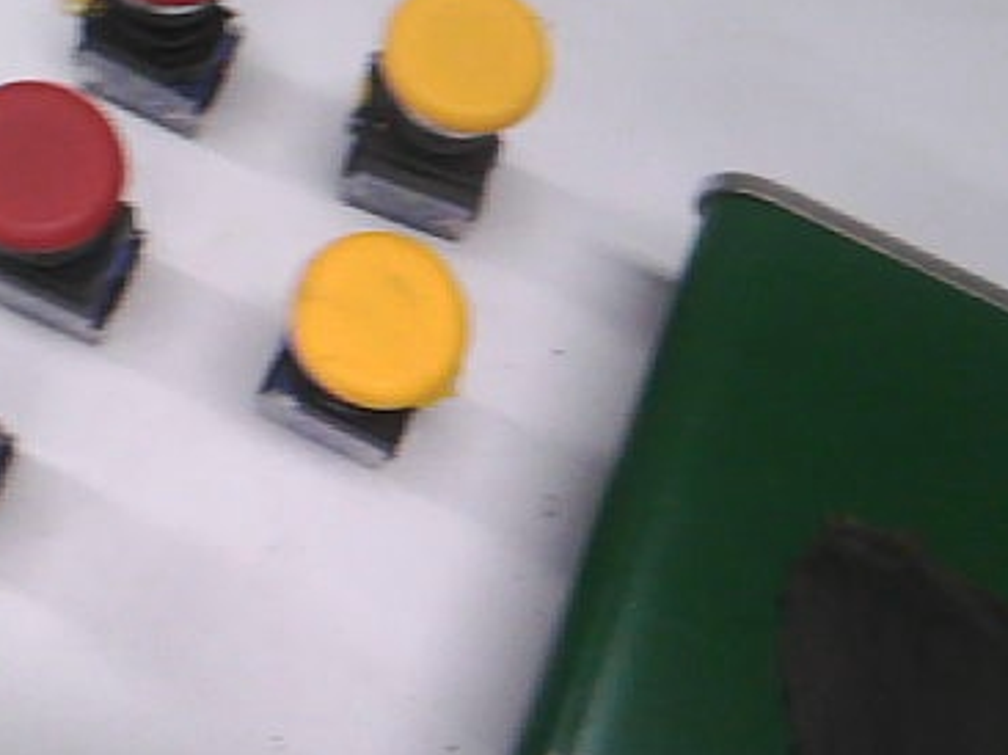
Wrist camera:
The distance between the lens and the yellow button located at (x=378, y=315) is 28.4 cm.
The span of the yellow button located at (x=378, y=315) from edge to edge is 3.7 cm.
